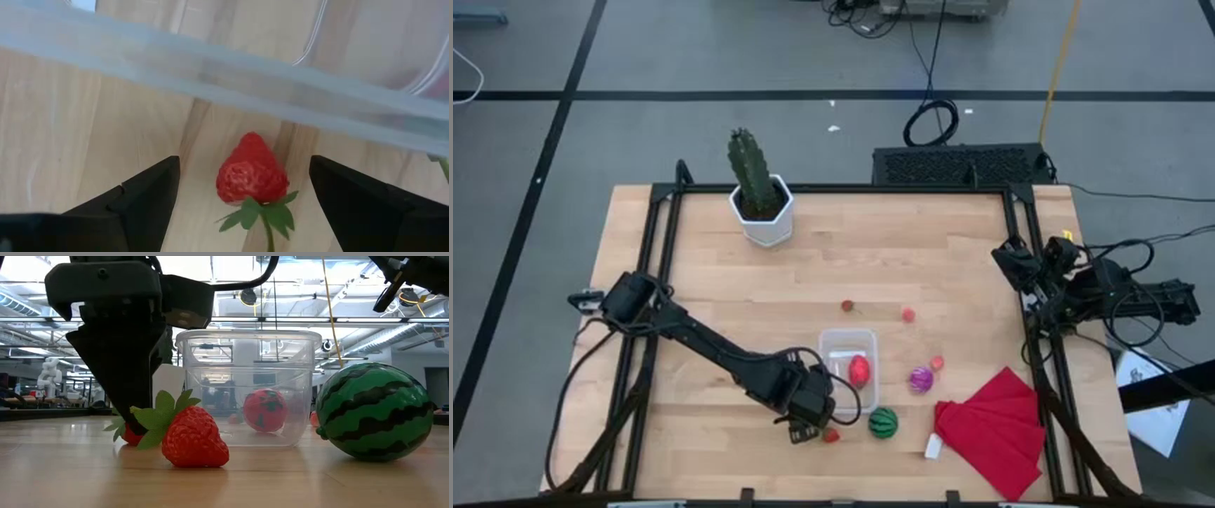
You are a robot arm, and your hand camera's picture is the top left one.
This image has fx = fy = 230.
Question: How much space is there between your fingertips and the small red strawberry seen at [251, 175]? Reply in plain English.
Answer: Measured at the fingertips, my distance to the small red strawberry seen at [251, 175] is 0.5 in.

